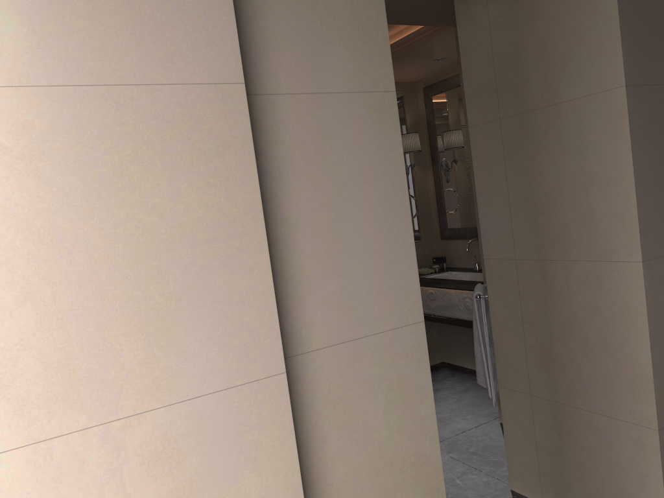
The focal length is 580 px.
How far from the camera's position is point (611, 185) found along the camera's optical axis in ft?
7.03

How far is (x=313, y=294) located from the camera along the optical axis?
4.70ft

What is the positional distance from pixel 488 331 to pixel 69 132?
257cm

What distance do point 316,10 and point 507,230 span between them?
5.05ft

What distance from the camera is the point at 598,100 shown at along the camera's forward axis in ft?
7.01

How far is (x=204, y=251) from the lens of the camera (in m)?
1.18

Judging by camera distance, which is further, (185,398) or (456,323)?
(456,323)

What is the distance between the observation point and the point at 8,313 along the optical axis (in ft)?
3.32

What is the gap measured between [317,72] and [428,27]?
97.6 inches

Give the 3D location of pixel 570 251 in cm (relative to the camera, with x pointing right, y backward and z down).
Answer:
(97, -234, 1)

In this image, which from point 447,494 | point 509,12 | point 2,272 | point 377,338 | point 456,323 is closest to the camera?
point 2,272

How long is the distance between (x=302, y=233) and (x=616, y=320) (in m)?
1.44

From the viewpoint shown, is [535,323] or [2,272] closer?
[2,272]

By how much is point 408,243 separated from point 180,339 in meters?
0.69

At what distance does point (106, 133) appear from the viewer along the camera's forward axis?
3.58 feet

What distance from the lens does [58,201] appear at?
3.45 feet

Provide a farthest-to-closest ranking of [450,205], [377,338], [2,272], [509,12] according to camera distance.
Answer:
[450,205]
[509,12]
[377,338]
[2,272]

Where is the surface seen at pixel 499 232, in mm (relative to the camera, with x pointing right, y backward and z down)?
(777, -2667, -77)

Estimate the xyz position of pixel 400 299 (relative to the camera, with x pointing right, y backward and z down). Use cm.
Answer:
(19, -156, 14)

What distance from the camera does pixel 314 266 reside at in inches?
56.4

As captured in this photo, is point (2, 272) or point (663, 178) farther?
point (663, 178)

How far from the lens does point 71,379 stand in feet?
3.48

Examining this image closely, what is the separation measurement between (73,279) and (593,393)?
208cm
